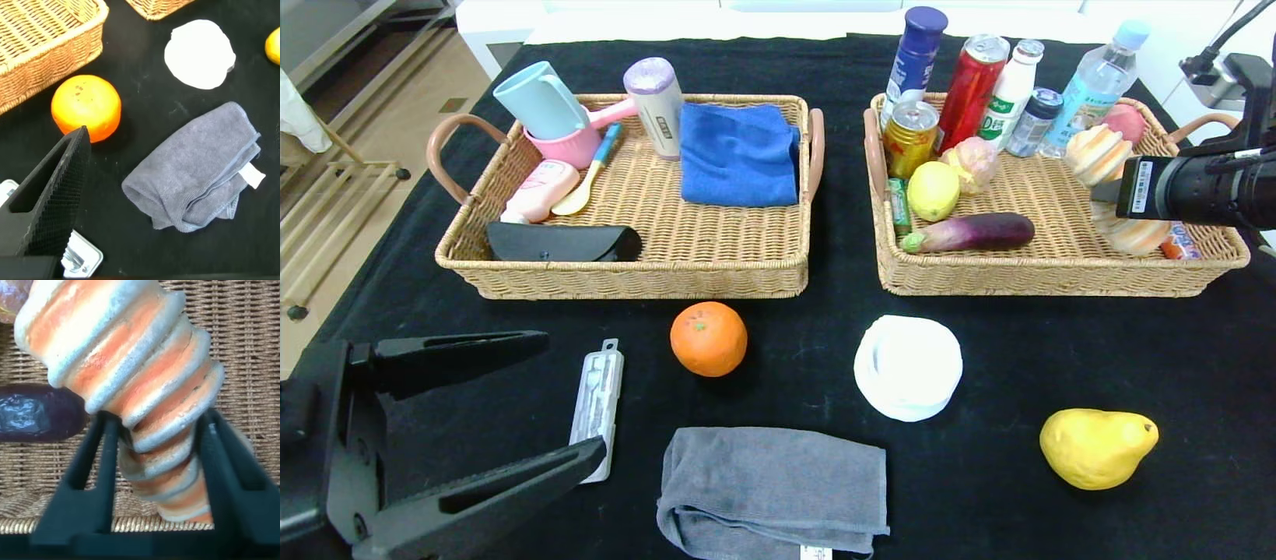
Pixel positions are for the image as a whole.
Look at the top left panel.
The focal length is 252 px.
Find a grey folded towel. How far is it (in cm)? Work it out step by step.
Position in the image: (195, 175)
Endpoints: (170, 136), (235, 212)
Size in pixels = √((235 - 170)² + (212 - 136)²) = 100 px
True size ≈ 11.9 cm
Depth = focal length · true size / size in pixels = 252 · 11.9 / 100 = 30.0 cm
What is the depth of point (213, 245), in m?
0.288
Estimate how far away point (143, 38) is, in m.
0.374
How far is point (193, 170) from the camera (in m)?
0.296
